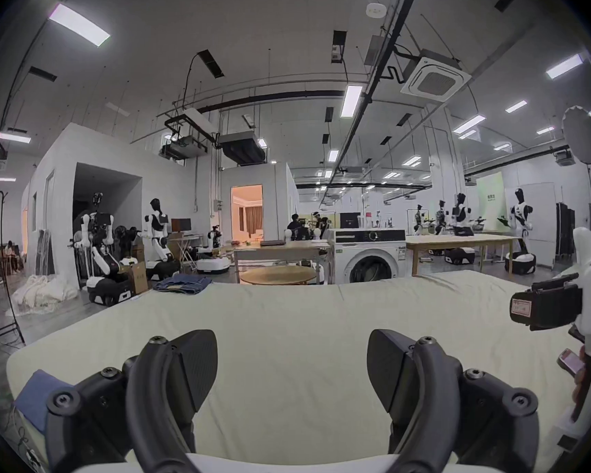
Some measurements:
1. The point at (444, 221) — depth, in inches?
171.4 inches.
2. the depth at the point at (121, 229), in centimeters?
It's about 326.7 centimeters away.
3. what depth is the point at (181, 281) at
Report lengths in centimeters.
Somewhere near 88.9 centimeters.
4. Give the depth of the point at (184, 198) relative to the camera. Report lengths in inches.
It's about 211.8 inches away.
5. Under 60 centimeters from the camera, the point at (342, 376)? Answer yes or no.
yes
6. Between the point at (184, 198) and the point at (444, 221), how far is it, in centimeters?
About 762.5 centimeters apart.
